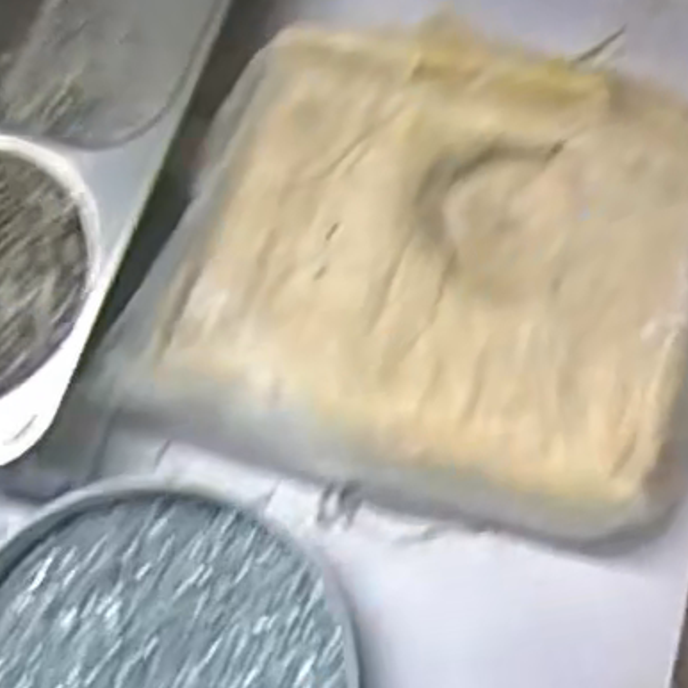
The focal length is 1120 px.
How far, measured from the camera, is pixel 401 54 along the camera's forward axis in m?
0.405

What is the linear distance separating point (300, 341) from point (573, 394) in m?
0.094

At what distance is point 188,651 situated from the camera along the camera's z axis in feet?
1.253

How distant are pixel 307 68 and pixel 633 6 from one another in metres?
0.137

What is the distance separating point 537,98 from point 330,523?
0.167 metres

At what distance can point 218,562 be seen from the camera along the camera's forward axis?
1.271ft

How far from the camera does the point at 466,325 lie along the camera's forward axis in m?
0.382

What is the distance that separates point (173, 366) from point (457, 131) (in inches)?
5.16

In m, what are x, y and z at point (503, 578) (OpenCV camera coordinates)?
(0.054, 0.079, 0.379)

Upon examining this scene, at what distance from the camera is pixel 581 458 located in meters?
0.358

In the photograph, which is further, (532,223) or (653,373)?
(532,223)

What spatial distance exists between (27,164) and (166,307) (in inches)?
2.97

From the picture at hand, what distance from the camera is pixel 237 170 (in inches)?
16.20

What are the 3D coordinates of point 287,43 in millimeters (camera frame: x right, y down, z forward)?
(-20, -112, 413)

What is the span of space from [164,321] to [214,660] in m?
0.114

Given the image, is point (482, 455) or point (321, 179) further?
point (321, 179)

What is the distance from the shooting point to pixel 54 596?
0.392 meters

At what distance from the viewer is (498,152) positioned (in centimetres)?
40.4

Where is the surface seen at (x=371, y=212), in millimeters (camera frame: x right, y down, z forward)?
(10, -47, 399)

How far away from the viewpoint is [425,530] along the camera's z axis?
0.388 m
